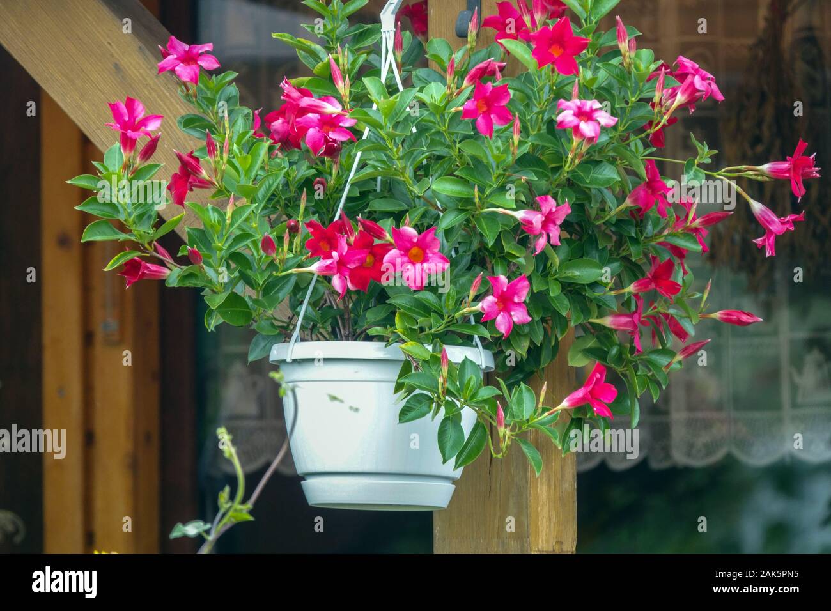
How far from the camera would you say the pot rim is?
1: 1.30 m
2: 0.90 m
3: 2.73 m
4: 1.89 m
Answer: 4
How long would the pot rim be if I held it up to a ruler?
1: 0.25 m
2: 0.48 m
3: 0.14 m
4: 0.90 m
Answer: 1
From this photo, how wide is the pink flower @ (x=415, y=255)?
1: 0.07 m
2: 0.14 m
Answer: 1
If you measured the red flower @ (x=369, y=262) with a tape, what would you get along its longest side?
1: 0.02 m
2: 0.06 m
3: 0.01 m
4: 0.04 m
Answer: 2
